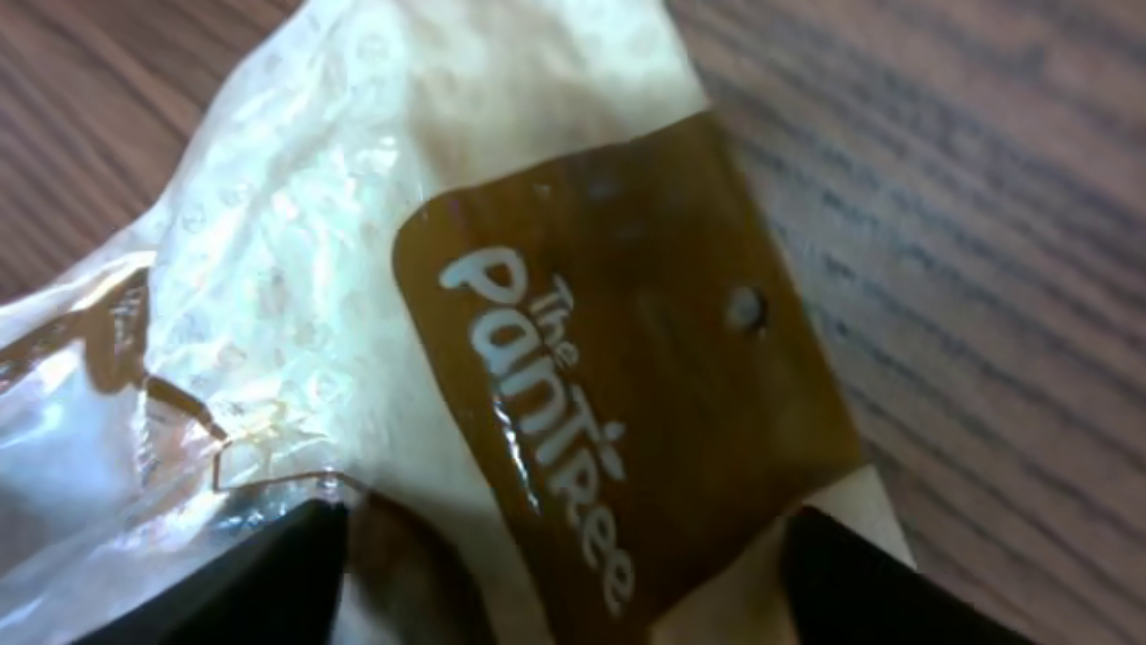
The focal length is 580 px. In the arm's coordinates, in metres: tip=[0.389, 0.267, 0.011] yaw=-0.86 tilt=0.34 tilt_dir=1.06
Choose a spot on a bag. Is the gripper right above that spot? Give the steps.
Bag: pixel (538, 323)
Where the gripper would land: (577, 494)
Error right in the image ≈ -0.003 m
Error up in the image ≈ 0.037 m
Image right, in the arm's axes = (cos(yaw), sin(yaw)) = (cos(-0.86), sin(-0.86)) = (0.652, -0.758)
Image up, in the arm's axes = (-sin(yaw), cos(yaw)) = (0.758, 0.652)
Move = error right × image right + error up × image up = -0.003 × (0.652, -0.758) + 0.037 × (0.758, 0.652) = (0.026, 0.026) m
Goal = tip + move = (0.389, 0.267) + (0.026, 0.026) = (0.415, 0.293) m
Distance to move = √(0.026² + 0.026²) = 0.037 m
Lined up (within 0.02 m)? 0.037 ≥ 0.02, so no
